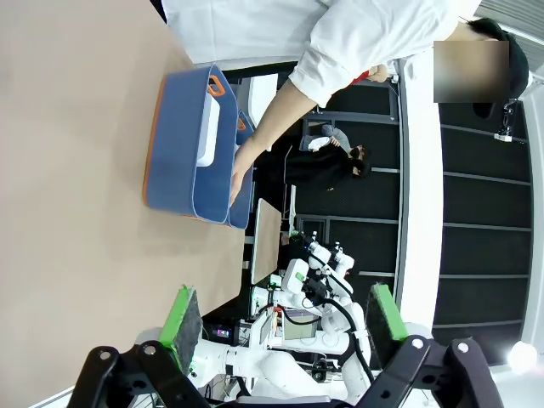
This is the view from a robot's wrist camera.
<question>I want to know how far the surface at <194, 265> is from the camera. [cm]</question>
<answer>approx. 71.4 cm</answer>
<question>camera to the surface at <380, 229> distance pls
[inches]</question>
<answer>approx. 165.7 in</answer>
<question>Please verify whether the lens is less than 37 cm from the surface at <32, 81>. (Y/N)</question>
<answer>Y</answer>
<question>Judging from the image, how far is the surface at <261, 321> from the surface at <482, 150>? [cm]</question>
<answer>approx. 414.7 cm</answer>
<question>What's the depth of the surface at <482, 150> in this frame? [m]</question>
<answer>approx. 3.931 m</answer>
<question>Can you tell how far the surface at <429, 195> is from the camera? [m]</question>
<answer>approx. 3.980 m</answer>
